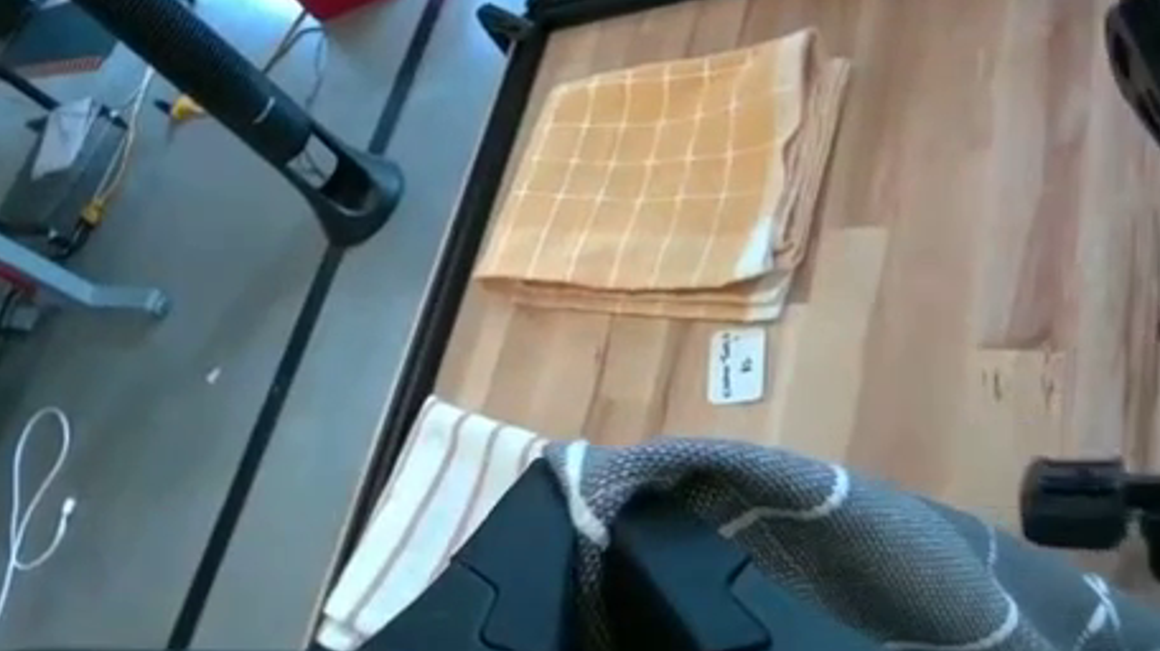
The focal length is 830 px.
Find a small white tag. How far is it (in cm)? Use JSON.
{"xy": [736, 382], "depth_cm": 50.5}
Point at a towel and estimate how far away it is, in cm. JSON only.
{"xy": [662, 199], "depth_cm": 59.0}
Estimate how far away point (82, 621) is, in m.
2.039
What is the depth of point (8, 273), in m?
2.547
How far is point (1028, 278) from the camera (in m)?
0.434
